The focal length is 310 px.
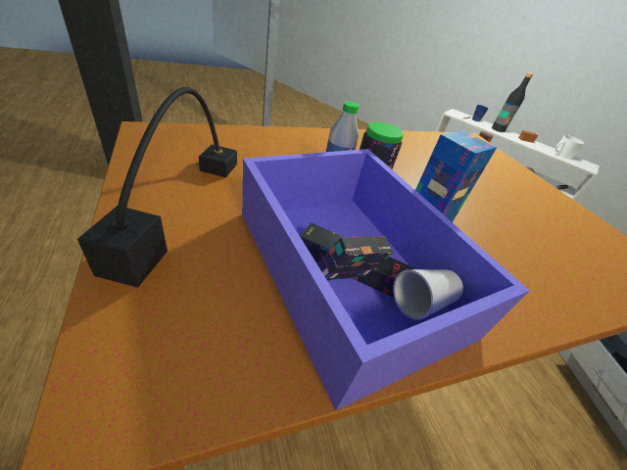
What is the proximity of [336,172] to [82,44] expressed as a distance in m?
1.731

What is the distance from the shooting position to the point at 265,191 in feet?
1.517

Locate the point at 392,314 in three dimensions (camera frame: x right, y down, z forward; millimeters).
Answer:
(121, 123, 477)

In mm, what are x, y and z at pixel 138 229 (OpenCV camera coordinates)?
(-238, -7, 422)

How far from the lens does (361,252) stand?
40.2cm

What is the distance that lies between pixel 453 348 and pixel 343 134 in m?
0.427

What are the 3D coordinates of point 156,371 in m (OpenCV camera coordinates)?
(-0.184, 0.160, 0.363)

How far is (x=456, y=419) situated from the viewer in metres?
1.278

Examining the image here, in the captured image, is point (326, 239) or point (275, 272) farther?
point (326, 239)

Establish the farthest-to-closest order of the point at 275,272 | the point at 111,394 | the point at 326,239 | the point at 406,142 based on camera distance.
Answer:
the point at 406,142
the point at 326,239
the point at 275,272
the point at 111,394

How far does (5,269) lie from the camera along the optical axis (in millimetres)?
1446

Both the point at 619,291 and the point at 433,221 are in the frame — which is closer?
the point at 433,221

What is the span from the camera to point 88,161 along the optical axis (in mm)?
2181

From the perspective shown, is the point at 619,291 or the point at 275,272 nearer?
the point at 275,272

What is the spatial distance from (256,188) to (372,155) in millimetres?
259

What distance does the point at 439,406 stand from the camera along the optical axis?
130.5cm

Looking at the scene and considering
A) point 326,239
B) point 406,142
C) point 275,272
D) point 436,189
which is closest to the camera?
point 275,272

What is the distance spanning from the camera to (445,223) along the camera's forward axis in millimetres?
478

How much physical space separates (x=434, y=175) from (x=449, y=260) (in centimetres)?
17.3

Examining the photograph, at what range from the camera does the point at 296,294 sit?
1.347 feet

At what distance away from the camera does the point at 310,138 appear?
907 mm

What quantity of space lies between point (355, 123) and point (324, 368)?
463mm

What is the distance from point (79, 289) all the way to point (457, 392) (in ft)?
4.835
